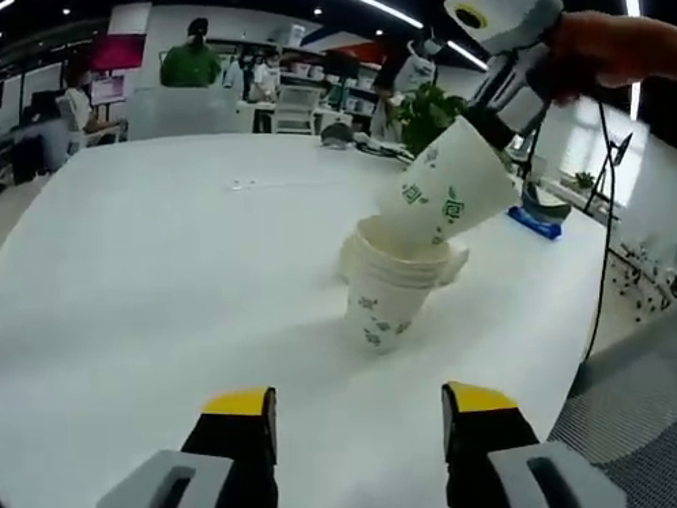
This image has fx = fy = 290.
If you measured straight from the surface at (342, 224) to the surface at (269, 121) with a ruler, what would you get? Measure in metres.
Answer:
2.878 metres
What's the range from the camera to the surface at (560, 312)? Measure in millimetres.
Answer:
342 millimetres
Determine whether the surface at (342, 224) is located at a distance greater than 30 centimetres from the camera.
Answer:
Yep
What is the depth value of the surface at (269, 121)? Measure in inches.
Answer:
112.4 inches
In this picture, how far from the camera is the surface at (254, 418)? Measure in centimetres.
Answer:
7.7 centimetres
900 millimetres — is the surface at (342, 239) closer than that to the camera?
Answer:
Yep
